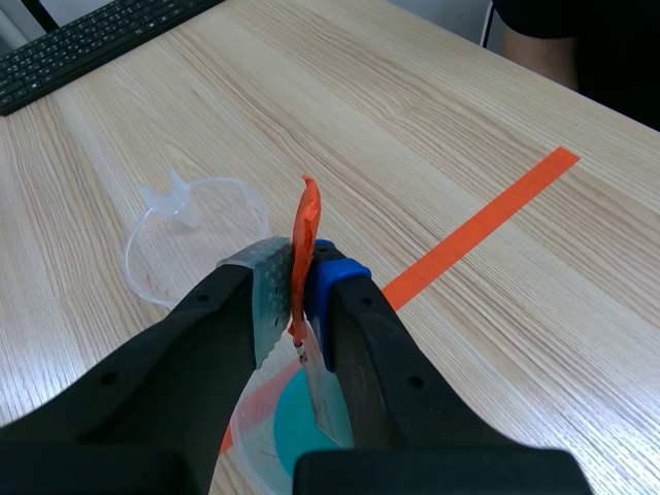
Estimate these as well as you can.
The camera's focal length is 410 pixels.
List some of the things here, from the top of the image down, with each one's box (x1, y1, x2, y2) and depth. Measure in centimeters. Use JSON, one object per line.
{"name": "black keyboard", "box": [0, 0, 223, 116], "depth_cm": 53.5}
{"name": "orange tape strip", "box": [383, 147, 580, 310], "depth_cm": 30.5}
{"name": "orange tape strip", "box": [220, 359, 301, 455], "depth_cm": 27.6}
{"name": "teal round object", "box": [274, 369, 339, 477], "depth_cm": 23.9}

